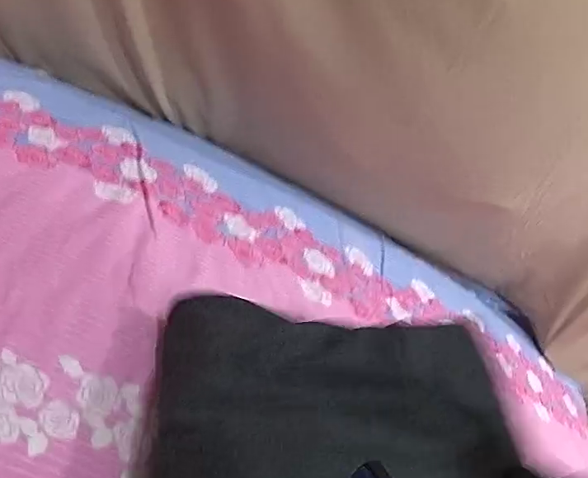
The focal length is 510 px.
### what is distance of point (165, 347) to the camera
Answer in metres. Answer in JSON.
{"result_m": 0.272}

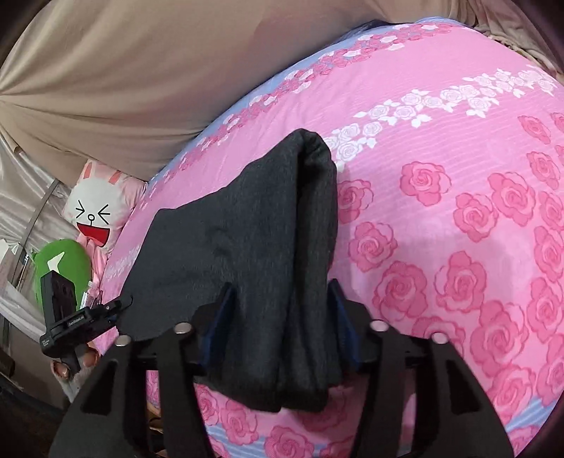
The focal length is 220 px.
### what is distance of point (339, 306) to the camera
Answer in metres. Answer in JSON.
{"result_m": 0.090}

